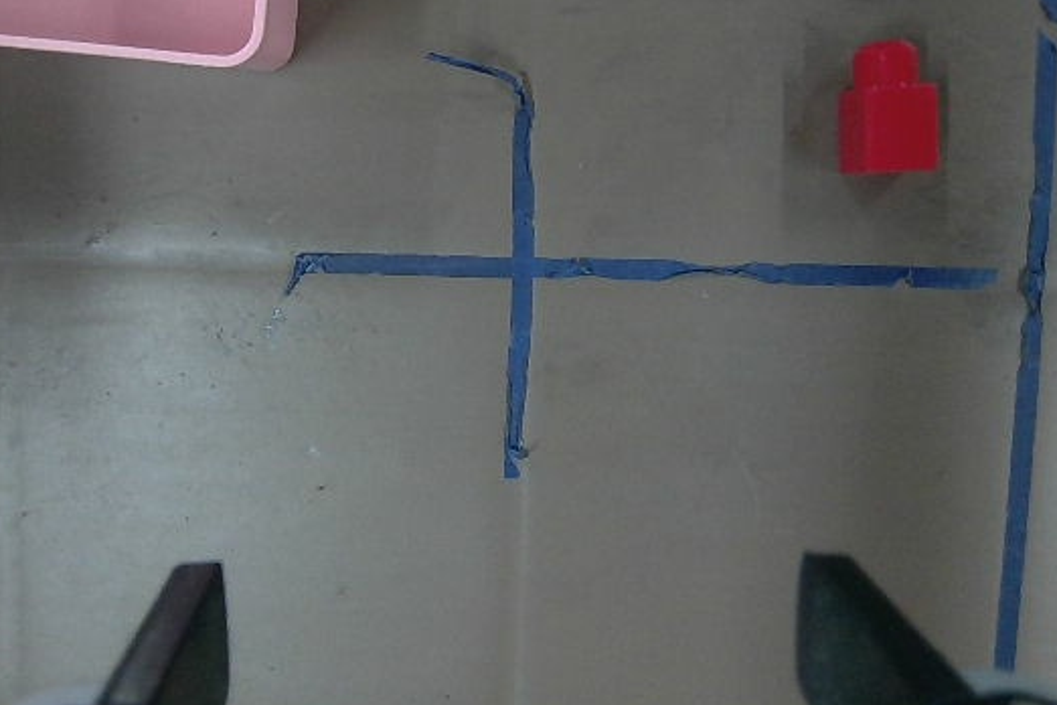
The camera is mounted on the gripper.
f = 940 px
[request] I'd like the distance from the camera to the red block. (in centimeters) Don't use digits.
[reply] Forty centimetres
[request] Quick question, how long is the red block in centimeters? Don't use digits.
[reply] Six centimetres
